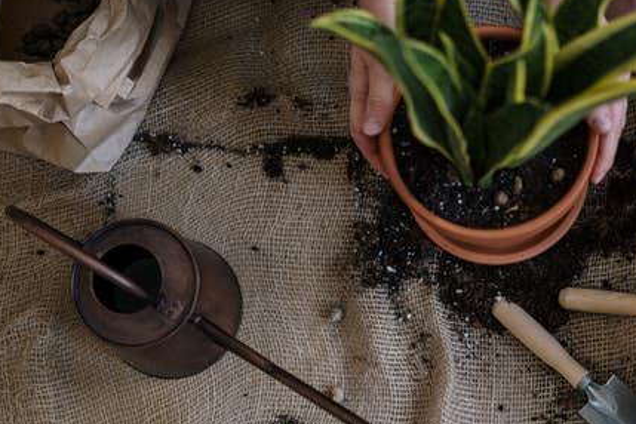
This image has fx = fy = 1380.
- Say whether the garden trowel is located less than 3 feet from the camera that shot this.
- No.
- Is the point at (270,329) nearer to the point the photo was taken from than the terracotta pot at (494,237)?
- No.
- Quick one: depth of the point at (500,356) (feet)? No need to be exact.
- 5 feet.
- Work out how far the point at (501,350) is from the camera's viewpoint. (Unit: feet) No need to be exact.
- 5 feet.
- Depth to the point at (621,272), please. (Unit: feet) No need to be exact.
- 5 feet.
